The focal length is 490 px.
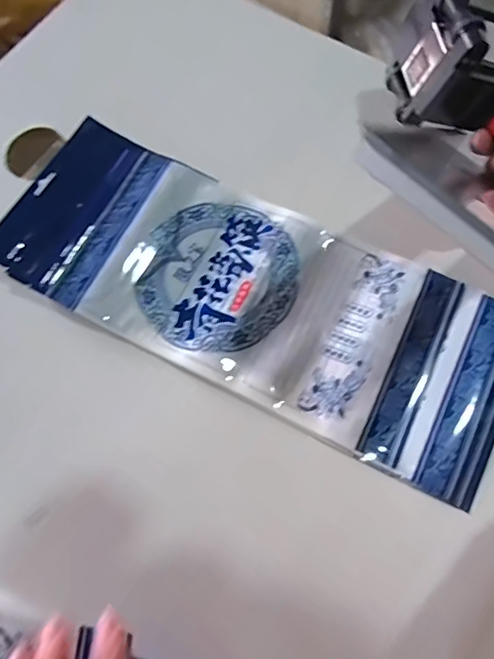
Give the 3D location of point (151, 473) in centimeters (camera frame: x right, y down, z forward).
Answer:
(-6.8, 10.3, 35.7)

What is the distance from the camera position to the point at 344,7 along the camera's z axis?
102.3 centimetres

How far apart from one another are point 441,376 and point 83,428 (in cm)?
27.1

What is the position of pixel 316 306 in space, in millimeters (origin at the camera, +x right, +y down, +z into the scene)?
(53, -18, 373)

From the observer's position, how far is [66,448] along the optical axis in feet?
1.230

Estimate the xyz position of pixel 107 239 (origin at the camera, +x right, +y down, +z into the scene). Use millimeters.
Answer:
(-111, -72, 388)

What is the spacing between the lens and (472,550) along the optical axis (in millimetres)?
336

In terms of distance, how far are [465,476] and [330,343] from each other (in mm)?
125

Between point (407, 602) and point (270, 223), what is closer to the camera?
point (407, 602)

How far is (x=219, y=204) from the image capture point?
0.401 metres

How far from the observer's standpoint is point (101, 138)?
1.364 feet

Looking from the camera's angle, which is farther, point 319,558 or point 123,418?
point 123,418

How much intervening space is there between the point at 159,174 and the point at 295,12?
99.2cm

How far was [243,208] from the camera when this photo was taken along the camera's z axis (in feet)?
1.317

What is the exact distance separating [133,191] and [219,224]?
76 millimetres

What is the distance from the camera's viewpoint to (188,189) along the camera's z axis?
40.4cm

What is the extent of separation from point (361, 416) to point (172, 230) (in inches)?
8.06

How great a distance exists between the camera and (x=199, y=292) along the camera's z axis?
380 millimetres

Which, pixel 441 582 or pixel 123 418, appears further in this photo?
pixel 123 418

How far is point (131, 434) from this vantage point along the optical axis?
0.377 m

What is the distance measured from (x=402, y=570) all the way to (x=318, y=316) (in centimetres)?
18.5
